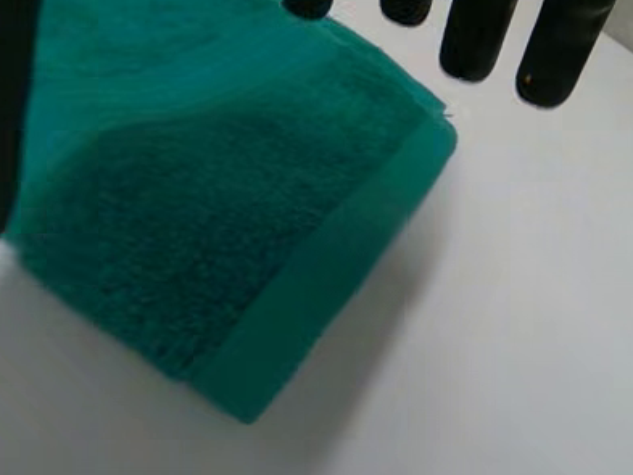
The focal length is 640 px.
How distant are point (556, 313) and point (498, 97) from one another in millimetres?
161

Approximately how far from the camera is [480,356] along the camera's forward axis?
7.98 inches

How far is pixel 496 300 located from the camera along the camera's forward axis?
226 millimetres

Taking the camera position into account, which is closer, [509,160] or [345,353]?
[345,353]

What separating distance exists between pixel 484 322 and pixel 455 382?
0.105 ft

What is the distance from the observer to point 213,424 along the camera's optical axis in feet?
0.485

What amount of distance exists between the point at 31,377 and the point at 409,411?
96 millimetres

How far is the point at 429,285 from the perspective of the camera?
0.214 meters

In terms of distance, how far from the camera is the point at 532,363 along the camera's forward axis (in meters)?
0.214

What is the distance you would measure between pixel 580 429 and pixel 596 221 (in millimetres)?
135

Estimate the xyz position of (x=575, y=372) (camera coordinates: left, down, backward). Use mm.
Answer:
(-89, 46, -223)

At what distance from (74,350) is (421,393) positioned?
0.094m

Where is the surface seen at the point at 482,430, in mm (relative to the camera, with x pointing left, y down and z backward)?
(-47, 54, -183)

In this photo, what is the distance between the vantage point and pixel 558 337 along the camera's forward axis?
23.0 centimetres

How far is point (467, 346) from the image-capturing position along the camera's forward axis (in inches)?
7.97

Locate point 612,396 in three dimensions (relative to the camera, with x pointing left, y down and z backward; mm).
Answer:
(-103, 55, -226)

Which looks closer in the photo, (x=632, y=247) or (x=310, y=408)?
(x=310, y=408)

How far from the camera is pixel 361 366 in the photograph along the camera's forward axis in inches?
7.01

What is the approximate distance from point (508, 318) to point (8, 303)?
6.24 inches

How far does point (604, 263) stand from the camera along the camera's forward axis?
0.287m
